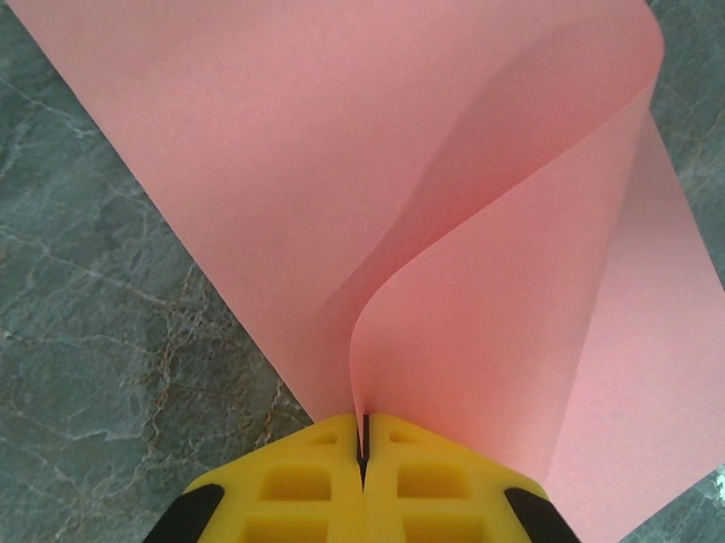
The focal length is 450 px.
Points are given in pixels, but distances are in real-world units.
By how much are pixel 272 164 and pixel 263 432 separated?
0.054m

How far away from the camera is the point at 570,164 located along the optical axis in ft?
0.298

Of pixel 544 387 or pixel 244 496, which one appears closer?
pixel 244 496

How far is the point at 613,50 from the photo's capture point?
0.293ft

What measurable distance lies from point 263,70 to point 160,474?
8.1 centimetres

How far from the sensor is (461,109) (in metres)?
0.086

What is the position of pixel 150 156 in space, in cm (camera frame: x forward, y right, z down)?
(7.8, -3.7, -2.1)

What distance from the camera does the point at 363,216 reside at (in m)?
0.086

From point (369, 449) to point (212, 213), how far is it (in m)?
0.050

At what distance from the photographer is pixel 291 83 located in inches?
3.15

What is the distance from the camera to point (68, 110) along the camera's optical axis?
2.96 inches

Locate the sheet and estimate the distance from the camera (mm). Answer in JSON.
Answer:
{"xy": [340, 170], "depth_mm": 84}

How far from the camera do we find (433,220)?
88mm

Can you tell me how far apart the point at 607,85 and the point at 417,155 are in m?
0.043

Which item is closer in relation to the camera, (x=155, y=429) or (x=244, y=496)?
(x=244, y=496)

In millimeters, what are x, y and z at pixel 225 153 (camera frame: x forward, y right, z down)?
(80, -24, -22)

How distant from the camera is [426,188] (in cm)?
8.7

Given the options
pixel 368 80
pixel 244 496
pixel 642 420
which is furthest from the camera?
pixel 642 420
